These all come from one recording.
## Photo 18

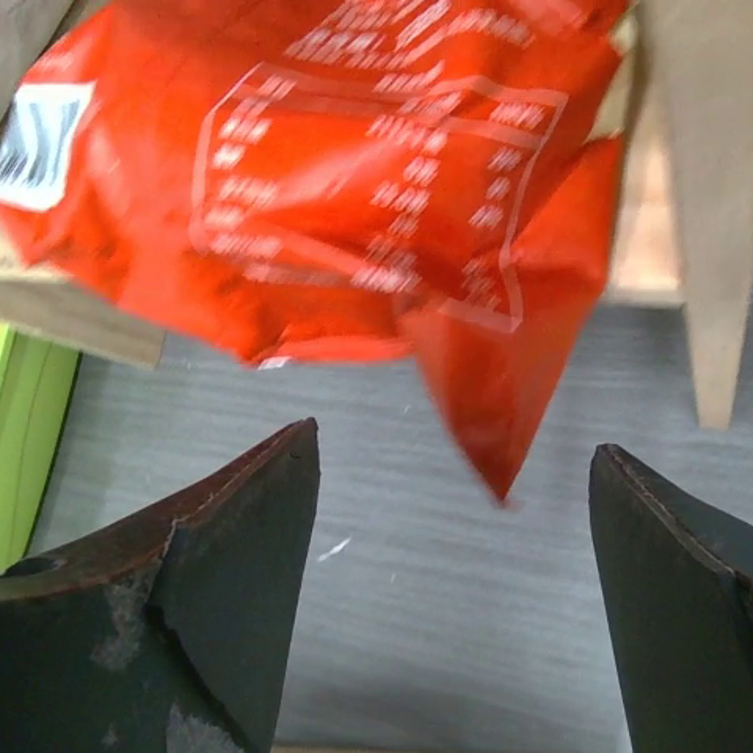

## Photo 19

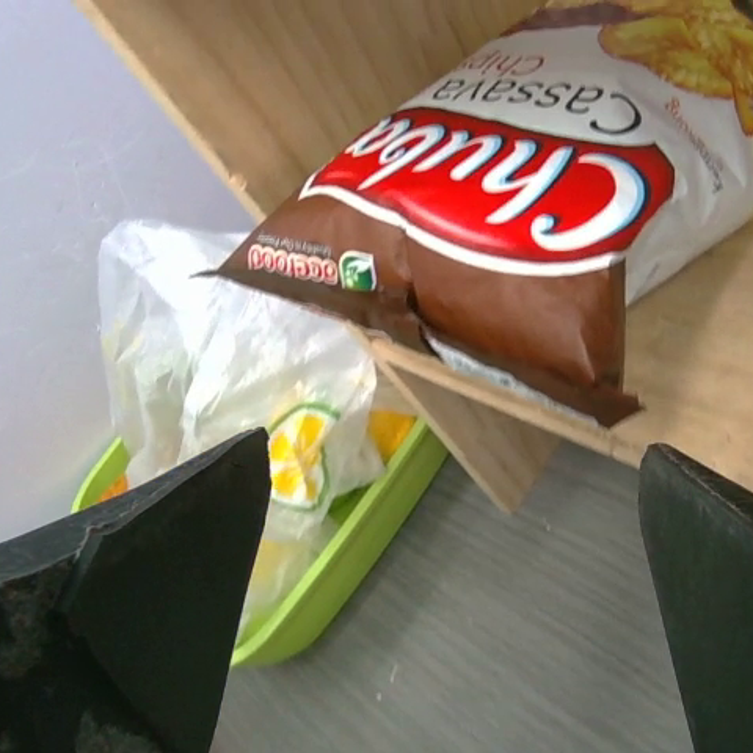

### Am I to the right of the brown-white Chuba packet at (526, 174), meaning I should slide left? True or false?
False

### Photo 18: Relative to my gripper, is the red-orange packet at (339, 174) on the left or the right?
left

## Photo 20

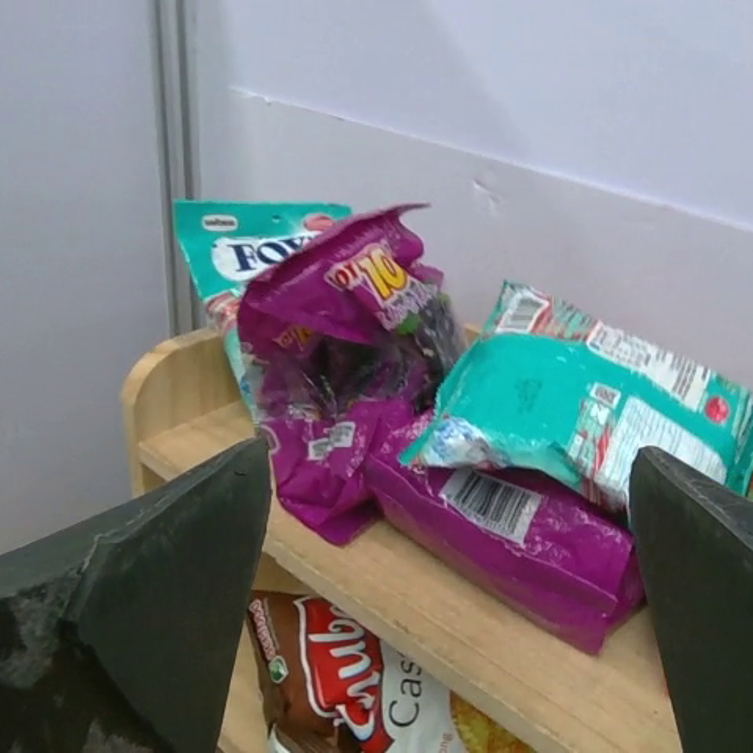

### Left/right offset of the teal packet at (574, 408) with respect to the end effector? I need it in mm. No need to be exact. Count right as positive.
52

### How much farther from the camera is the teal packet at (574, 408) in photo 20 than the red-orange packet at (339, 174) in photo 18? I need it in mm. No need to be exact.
149

